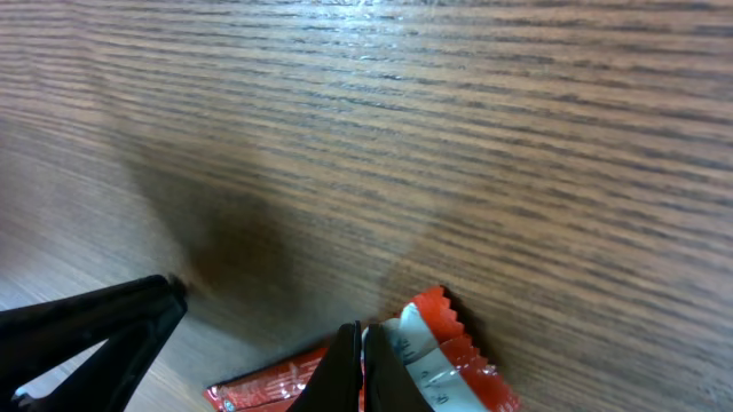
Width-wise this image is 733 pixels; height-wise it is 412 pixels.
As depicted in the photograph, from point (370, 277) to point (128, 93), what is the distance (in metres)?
0.10

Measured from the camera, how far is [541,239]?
7.2 cm

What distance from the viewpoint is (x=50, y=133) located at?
0.16 meters

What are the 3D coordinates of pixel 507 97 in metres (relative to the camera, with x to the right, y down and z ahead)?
(0.026, -0.019, 0.065)

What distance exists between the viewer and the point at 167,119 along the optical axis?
0.11 metres

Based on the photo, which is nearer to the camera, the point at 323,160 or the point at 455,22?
the point at 455,22

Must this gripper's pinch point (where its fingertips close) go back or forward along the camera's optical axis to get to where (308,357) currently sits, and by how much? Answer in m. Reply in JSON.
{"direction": "forward", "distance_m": 0.030}

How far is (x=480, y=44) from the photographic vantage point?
0.06 m

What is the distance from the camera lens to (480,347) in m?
0.09

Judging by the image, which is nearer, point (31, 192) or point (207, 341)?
point (207, 341)

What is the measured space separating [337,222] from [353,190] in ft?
0.04

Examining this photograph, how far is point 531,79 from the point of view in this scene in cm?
6.2

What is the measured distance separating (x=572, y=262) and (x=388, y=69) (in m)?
0.05

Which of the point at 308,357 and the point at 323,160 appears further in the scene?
the point at 308,357

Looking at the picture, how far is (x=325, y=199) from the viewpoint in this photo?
95 millimetres

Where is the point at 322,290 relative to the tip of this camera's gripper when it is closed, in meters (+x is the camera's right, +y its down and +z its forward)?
(-0.012, -0.010, 0.015)

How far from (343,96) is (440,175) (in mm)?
27

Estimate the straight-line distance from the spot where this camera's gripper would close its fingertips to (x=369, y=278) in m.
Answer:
0.02

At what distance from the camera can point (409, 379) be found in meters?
0.07

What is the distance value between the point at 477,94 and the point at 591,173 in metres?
0.02

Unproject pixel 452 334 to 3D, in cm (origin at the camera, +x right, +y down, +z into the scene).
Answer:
(2.1, 3.1, 8.7)

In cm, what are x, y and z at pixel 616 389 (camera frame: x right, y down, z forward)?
(5.3, 3.9, 7.7)

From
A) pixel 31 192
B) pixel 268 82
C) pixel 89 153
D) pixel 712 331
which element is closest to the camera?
pixel 712 331

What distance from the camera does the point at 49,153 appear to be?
0.539 ft

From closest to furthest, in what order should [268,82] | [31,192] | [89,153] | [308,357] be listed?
[268,82] → [308,357] → [89,153] → [31,192]

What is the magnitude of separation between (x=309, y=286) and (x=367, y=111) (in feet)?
0.19

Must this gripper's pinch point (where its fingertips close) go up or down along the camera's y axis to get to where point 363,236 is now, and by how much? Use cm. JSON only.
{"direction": "up", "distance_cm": 2.7}
